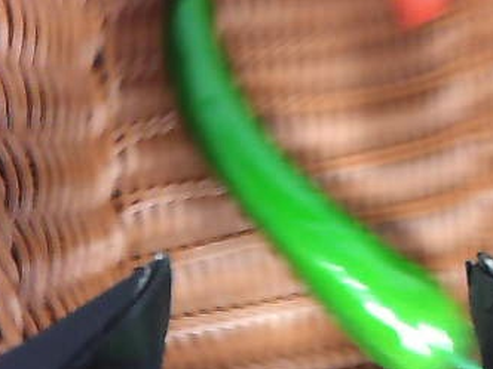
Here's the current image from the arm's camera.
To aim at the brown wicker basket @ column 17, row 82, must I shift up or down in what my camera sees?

Up

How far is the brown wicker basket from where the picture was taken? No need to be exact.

18cm

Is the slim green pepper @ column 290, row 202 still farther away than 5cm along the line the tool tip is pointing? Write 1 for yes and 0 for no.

1

